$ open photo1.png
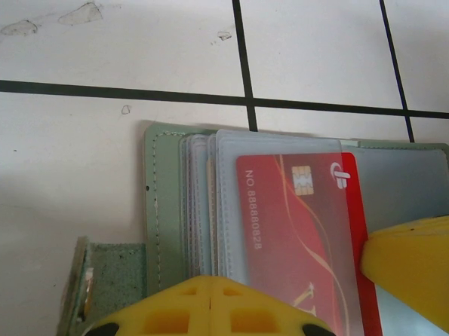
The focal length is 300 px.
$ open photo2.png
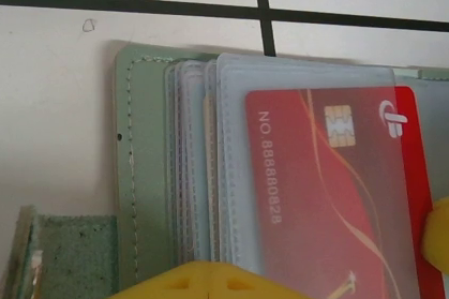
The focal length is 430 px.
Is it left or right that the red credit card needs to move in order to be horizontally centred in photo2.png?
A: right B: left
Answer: B: left
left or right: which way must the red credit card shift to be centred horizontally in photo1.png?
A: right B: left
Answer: B: left
